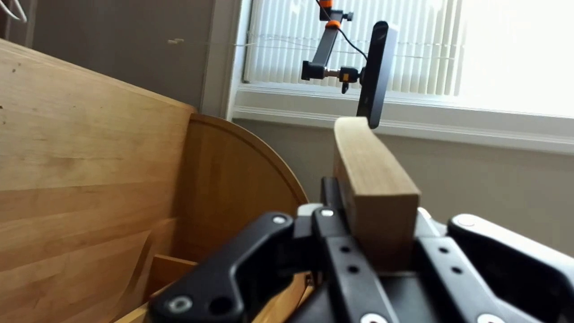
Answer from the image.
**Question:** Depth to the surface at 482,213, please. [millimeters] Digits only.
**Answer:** 804

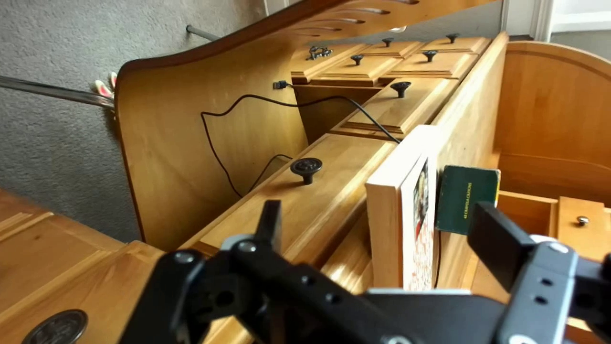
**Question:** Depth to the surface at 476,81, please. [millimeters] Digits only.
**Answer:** 562

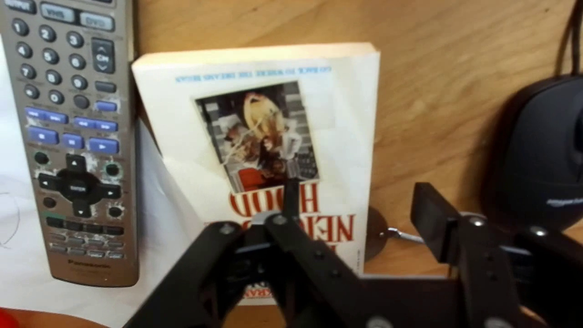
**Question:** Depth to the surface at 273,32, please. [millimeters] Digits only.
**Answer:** 151

